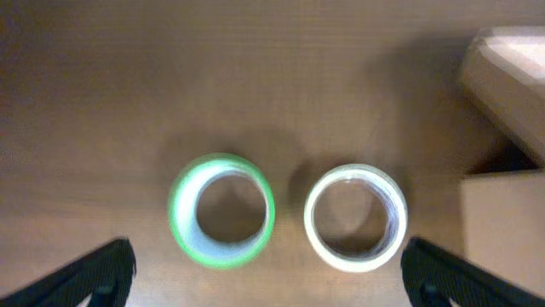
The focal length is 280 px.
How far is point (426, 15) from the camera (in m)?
0.298
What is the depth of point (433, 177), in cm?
27.4
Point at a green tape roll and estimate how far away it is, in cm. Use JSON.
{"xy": [220, 255], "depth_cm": 23.8}
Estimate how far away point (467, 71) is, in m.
0.268
